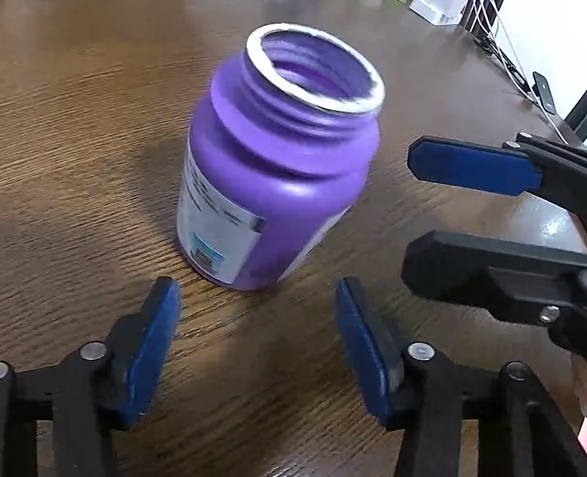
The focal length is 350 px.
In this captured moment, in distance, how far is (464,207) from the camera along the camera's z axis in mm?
246

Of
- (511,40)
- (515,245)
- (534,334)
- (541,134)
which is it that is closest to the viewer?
(515,245)

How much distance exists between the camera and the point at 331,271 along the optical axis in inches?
6.87

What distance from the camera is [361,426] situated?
137mm

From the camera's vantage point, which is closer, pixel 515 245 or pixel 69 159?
pixel 515 245

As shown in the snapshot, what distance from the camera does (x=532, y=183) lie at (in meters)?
0.122

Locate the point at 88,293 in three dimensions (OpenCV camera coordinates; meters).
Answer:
(-0.084, 0.025, 0.126)

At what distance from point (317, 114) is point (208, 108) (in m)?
0.035

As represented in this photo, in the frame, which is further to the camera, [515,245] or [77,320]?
[77,320]

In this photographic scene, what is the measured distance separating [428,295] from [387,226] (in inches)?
5.06

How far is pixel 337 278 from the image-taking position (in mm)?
174

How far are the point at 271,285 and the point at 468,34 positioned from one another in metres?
0.847

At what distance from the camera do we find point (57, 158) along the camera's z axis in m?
0.151

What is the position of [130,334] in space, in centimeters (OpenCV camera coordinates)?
(-4.3, 2.7, 8.5)

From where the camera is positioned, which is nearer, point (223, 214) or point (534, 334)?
point (223, 214)

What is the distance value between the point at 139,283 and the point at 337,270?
3.74 inches

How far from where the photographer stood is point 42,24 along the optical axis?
0.669ft

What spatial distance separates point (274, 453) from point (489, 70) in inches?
27.35

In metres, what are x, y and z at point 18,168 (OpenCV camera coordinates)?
(-0.144, -0.033, 0.139)

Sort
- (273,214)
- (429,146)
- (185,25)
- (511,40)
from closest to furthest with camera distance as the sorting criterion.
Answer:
(273,214) → (429,146) → (185,25) → (511,40)

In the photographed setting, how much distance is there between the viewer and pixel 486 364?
6.93 inches

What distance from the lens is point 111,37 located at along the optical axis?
0.220m

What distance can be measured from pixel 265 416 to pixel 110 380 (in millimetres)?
75
